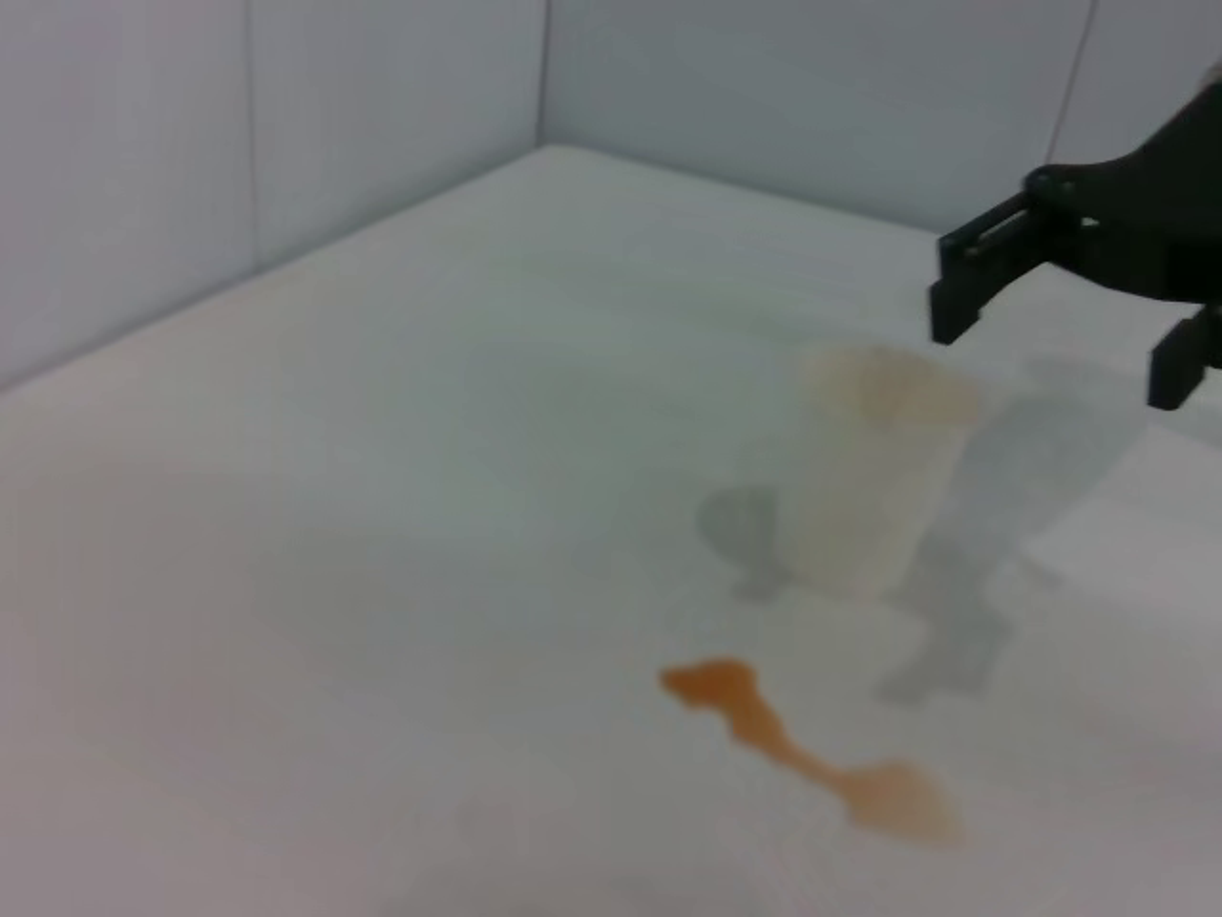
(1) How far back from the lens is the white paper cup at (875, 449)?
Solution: 400 millimeters.
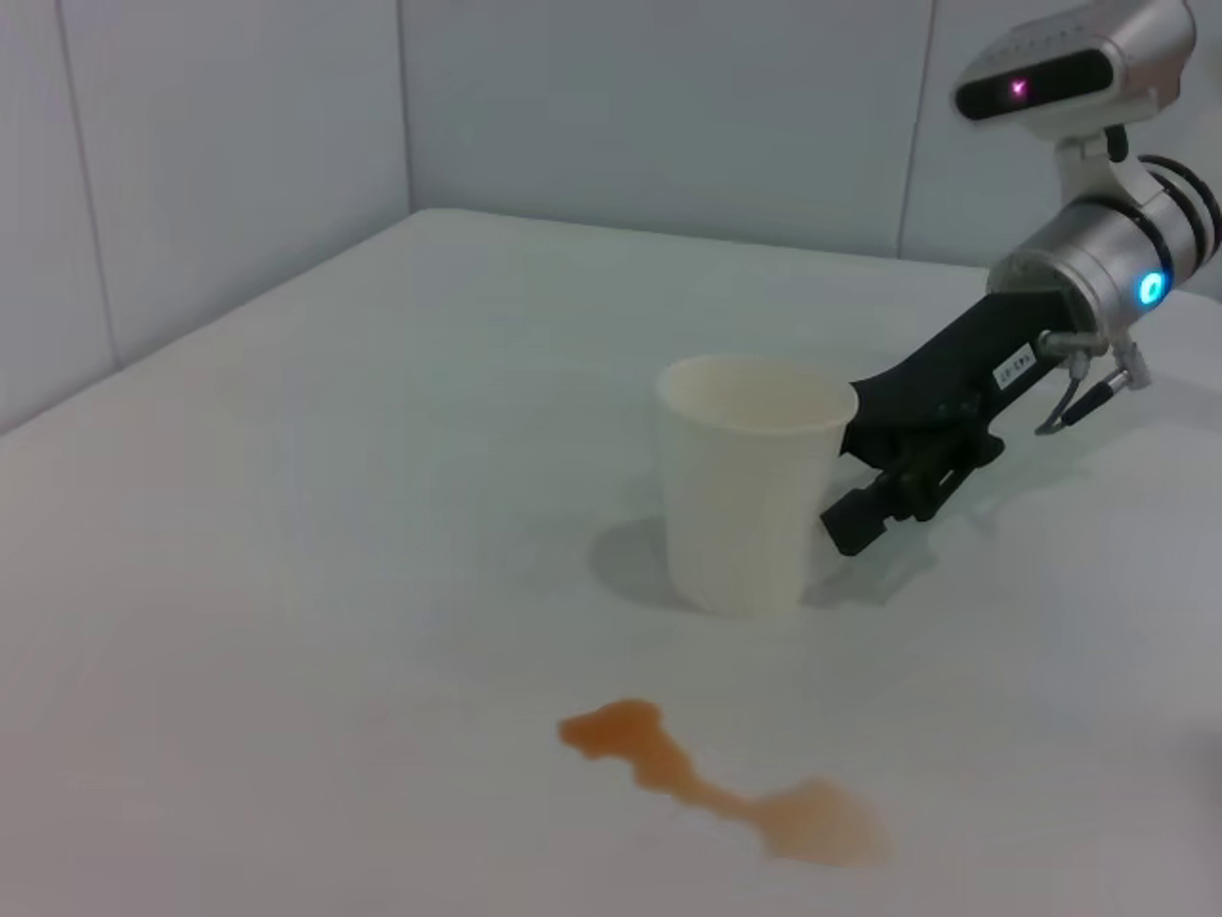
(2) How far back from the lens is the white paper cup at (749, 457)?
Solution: 388 millimeters.
